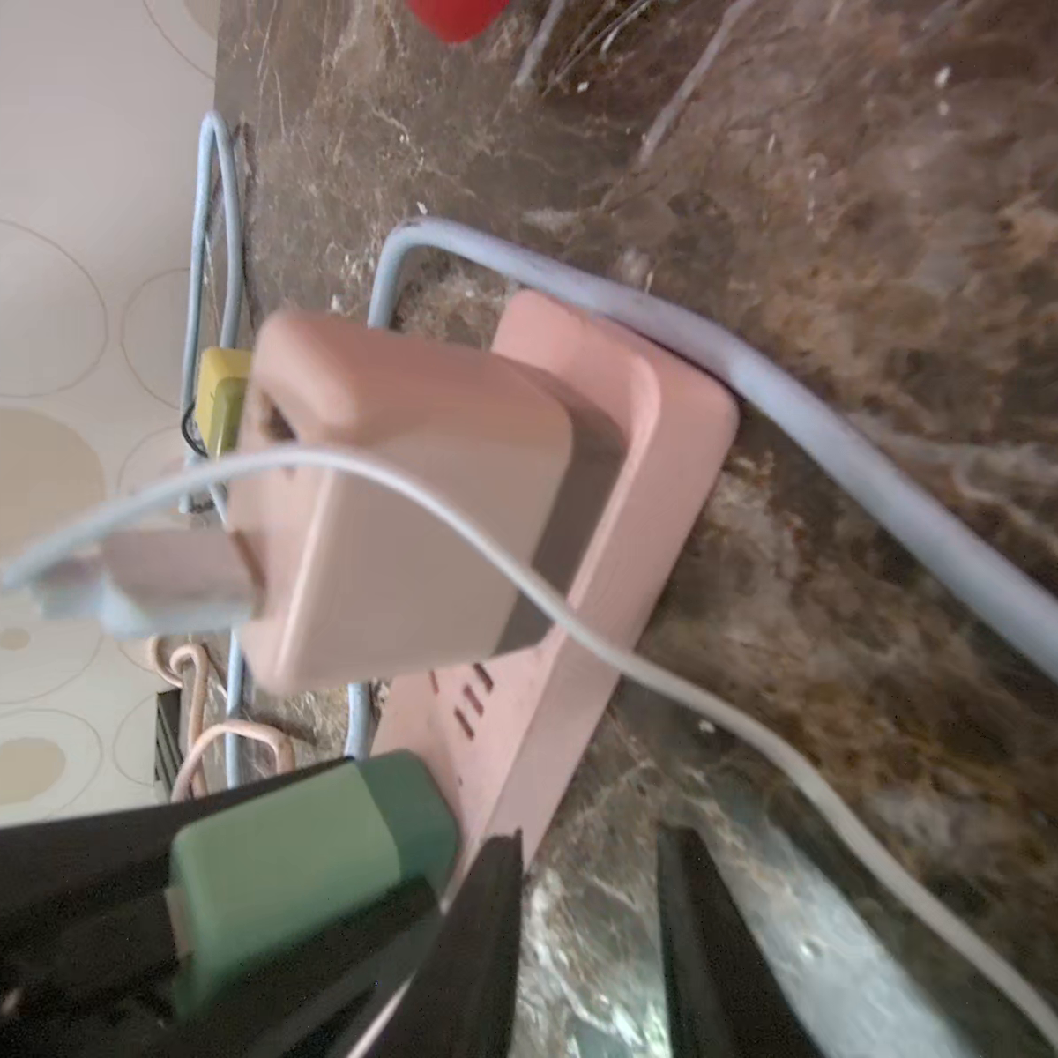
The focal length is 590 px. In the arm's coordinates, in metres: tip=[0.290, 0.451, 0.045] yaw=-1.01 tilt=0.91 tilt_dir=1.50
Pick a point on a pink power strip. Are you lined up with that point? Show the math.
Pink power strip: at (496, 721)
Spot straight below the gripper: (701, 806)
Offset right in the image: about -0.027 m
Offset up in the image: about 0.015 m
Image right, in the arm's axes = (cos(yaw), sin(yaw)) = (cos(-1.01), sin(-1.01)) = (0.532, -0.847)
Image up, in the arm's axes = (-sin(yaw), cos(yaw)) = (0.847, 0.532)
Move = offset right * image right + offset up * image up = -0.027 * (0.532, -0.847) + 0.015 * (0.847, 0.532) = (-0.002, 0.031) m
Goal = tip + move = (0.290, 0.451) + (-0.002, 0.031) = (0.288, 0.482) m
Length of the move = sqrt((-0.002)^2 + 0.031^2) = 0.031 m
Lined up (within 0.02 m)? 0.031 >= 0.02, so no
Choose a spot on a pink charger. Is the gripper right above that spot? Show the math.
Pink charger: at (572, 435)
Spot straight below the gripper: (701, 806)
Offset right in the image: about 0.007 m, ignoring height (the point only appears left of the landing spot because of the viewpoint)
Offset up in the image: about 0.062 m
Image right, in the arm's axes = (cos(yaw), sin(yaw)) = (cos(-1.01), sin(-1.01)) = (0.532, -0.847)
Image up, in the arm's axes = (-sin(yaw), cos(yaw)) = (0.847, 0.532)
Move = offset right * image right + offset up * image up = 0.007 * (0.532, -0.847) + 0.062 * (0.847, 0.532) = (0.056, 0.027) m
Goal = tip + move = (0.290, 0.451) + (0.056, 0.027) = (0.346, 0.478) m
Length of the move = sqrt(0.056^2 + 0.027^2) = 0.062 m
Lined up (within 0.02 m)? 0.062 >= 0.02, so no
